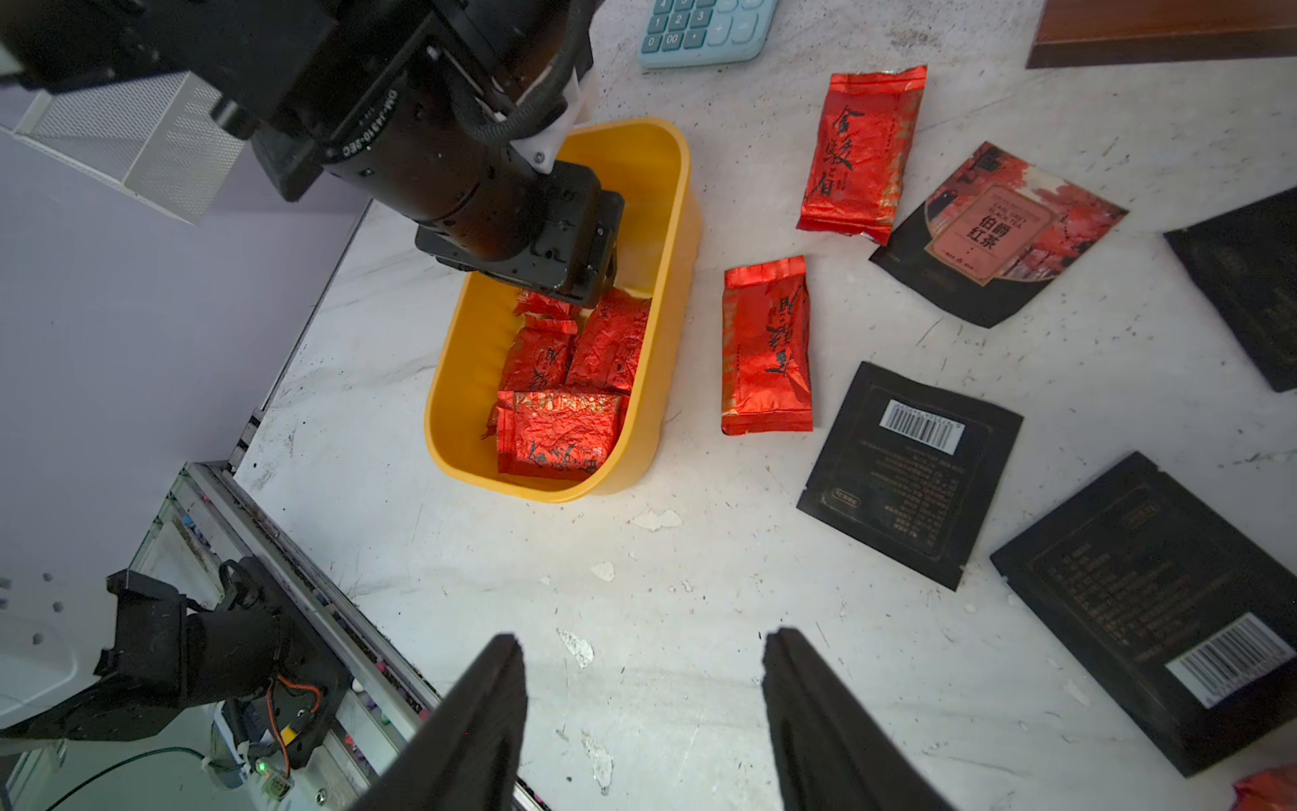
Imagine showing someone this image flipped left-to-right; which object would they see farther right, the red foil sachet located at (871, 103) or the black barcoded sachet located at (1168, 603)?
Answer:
the red foil sachet
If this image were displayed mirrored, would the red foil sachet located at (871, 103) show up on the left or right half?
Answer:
left
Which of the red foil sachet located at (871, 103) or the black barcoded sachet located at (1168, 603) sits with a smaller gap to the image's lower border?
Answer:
the black barcoded sachet
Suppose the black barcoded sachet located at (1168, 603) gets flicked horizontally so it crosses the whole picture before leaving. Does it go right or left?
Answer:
left
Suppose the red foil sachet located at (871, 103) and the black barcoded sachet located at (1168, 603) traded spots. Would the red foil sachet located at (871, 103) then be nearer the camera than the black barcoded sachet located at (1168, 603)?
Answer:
yes
